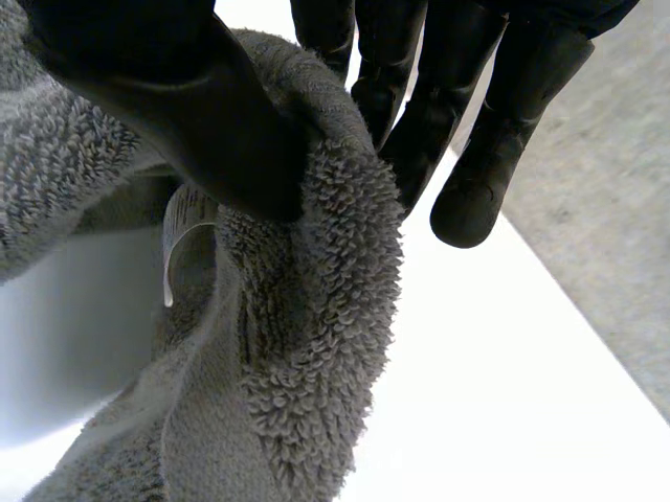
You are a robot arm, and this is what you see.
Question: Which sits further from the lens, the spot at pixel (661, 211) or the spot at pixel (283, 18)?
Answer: The spot at pixel (283, 18).

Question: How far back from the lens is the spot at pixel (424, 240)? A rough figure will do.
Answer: About 22 inches.

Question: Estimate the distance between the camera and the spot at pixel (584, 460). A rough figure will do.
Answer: About 18 inches.

